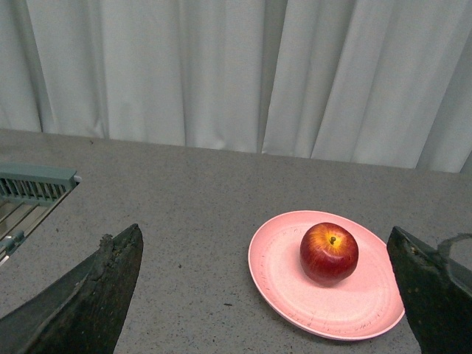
The plate at column 358, row 309 is at a depth of 390 mm.
The estimated width of the apple at column 328, row 246 is 75 mm.
Looking at the apple at column 328, row 246 and the grey-green slatted rack at column 33, row 189, what sits nearer the lens is the apple.
The straight-line distance between the grey-green slatted rack at column 33, row 189 and the plate at column 358, row 309 is 686 mm.
